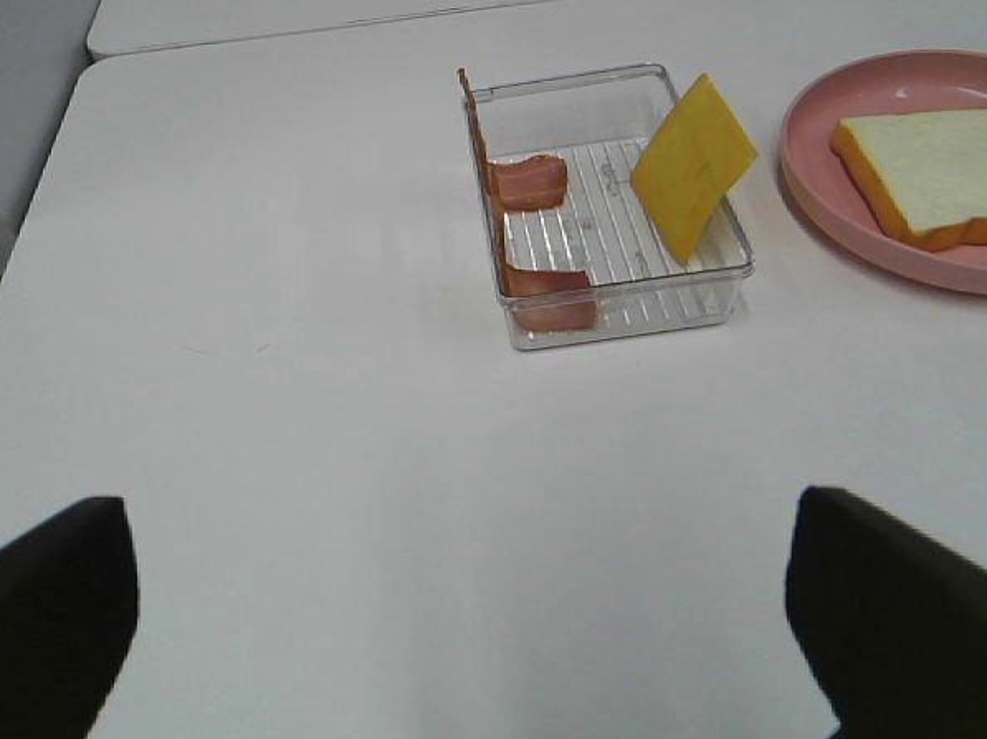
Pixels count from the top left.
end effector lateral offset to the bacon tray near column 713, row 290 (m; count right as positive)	0.14
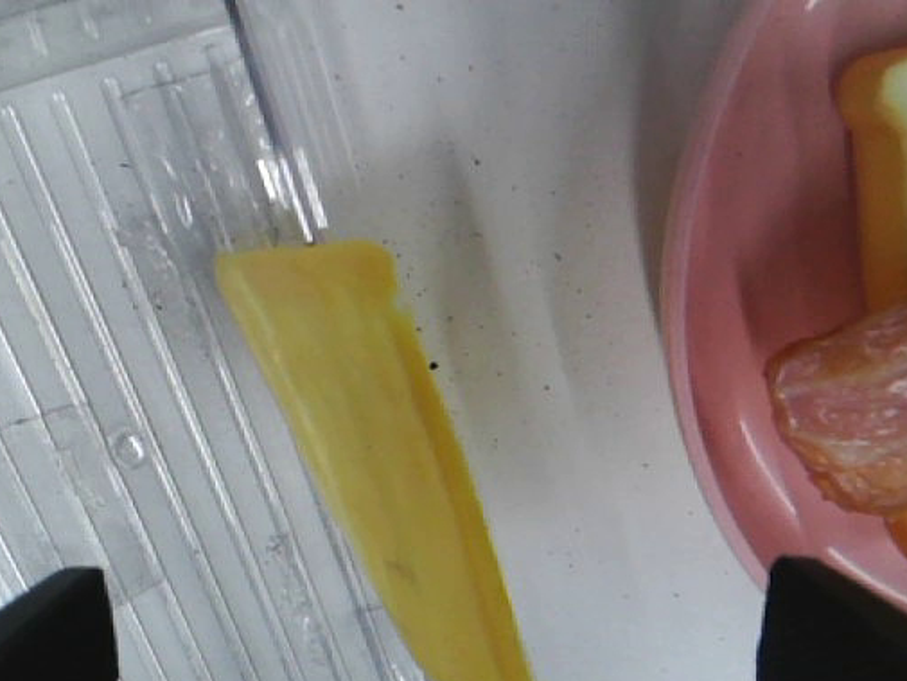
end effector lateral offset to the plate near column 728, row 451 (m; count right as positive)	0.06
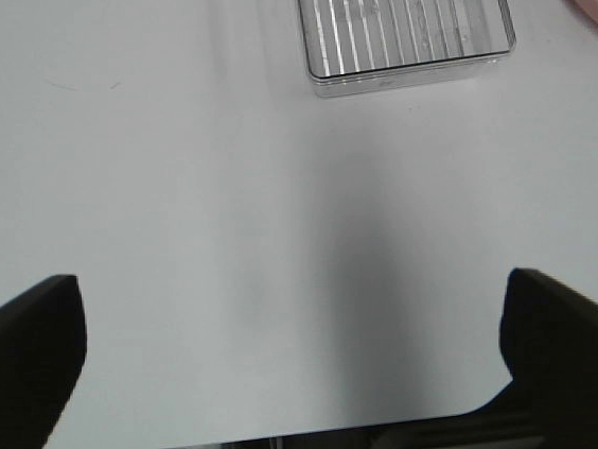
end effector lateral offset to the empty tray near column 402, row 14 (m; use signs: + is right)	0.09
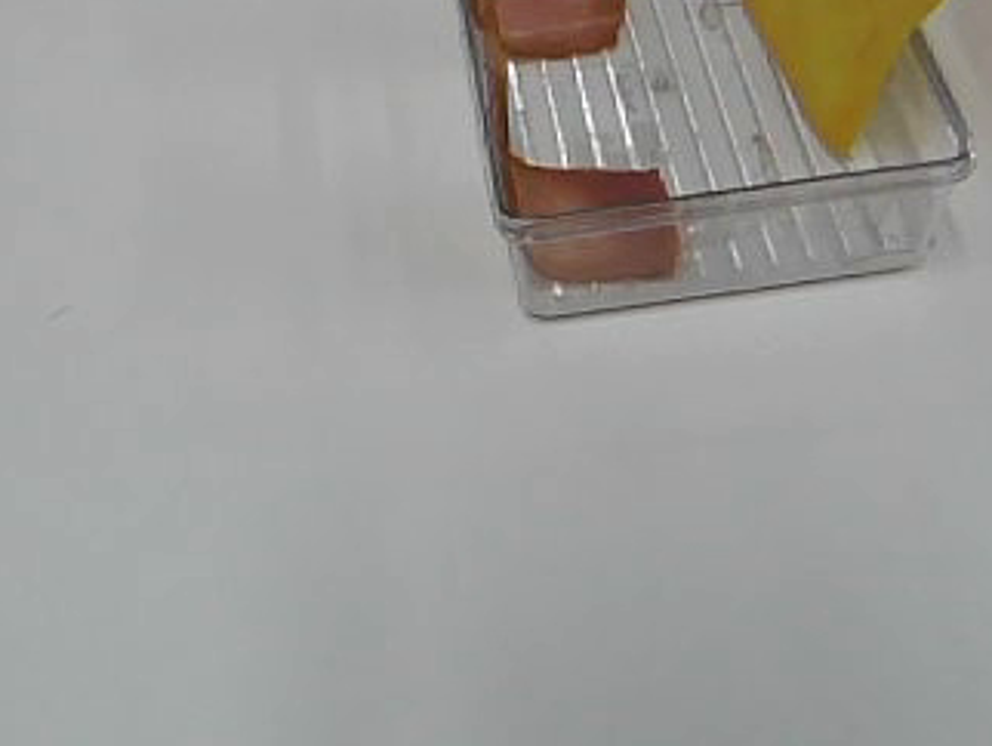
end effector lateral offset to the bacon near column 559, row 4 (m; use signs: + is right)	0.05
